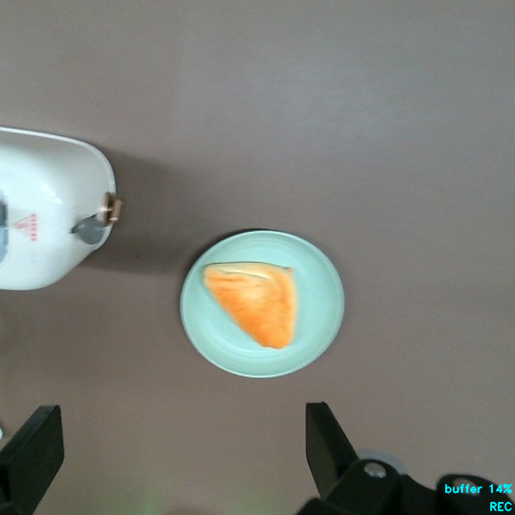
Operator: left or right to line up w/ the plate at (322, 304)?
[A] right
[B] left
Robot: A
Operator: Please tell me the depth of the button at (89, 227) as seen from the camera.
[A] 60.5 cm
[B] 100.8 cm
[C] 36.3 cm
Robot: C
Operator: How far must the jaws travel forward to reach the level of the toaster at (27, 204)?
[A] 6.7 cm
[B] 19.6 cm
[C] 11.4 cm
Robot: B
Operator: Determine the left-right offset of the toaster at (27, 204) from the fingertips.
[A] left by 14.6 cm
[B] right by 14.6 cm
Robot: A
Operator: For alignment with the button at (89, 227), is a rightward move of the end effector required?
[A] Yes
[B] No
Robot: B
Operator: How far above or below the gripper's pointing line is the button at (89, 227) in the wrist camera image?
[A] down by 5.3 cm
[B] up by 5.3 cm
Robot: B
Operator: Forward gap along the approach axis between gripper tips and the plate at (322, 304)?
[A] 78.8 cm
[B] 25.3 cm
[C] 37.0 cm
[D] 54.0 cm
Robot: C
